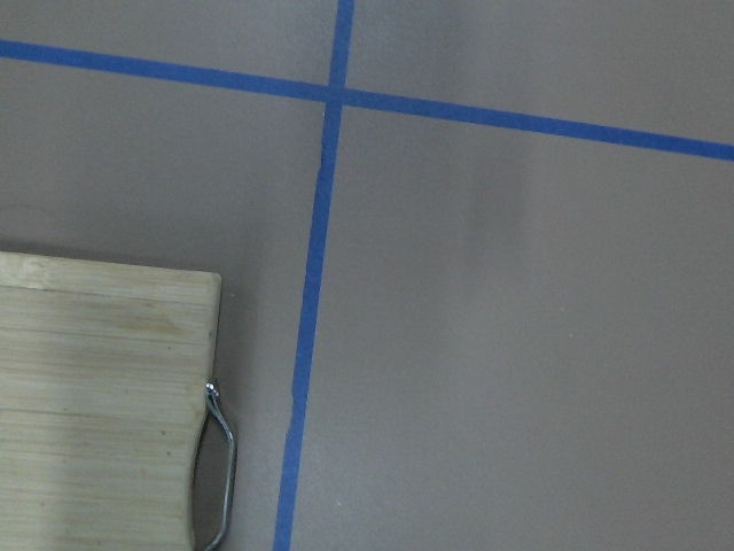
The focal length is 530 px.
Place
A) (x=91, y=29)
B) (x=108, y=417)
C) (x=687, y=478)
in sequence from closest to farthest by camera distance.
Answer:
(x=108, y=417) < (x=91, y=29) < (x=687, y=478)

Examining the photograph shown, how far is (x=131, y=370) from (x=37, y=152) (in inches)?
5.61

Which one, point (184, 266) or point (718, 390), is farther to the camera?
point (718, 390)

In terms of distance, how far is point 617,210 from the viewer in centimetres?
34.5

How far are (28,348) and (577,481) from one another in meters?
0.340

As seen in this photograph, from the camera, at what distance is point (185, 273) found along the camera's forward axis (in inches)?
12.01

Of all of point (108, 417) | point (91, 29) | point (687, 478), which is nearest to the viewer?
point (108, 417)

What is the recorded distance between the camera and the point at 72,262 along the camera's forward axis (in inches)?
11.75

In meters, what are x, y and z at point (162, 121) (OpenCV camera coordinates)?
(-0.125, -0.093, 0.321)

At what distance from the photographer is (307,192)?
0.328 m

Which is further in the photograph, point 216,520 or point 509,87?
point 509,87

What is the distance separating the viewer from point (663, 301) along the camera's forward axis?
347 mm

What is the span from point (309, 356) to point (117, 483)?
5.03 inches

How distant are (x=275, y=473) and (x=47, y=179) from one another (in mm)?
223

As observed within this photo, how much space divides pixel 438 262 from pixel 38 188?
0.804 ft

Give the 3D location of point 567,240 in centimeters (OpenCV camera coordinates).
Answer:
(12.8, -2.2, 34.2)

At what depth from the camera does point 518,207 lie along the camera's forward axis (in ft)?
1.115

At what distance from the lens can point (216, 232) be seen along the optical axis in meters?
0.323

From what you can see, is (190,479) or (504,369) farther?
(504,369)

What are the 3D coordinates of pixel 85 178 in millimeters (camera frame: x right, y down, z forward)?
(-169, -57, 317)

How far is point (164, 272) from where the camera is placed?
0.303m

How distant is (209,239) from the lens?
1.059 feet

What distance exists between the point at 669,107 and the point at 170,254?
0.334 m
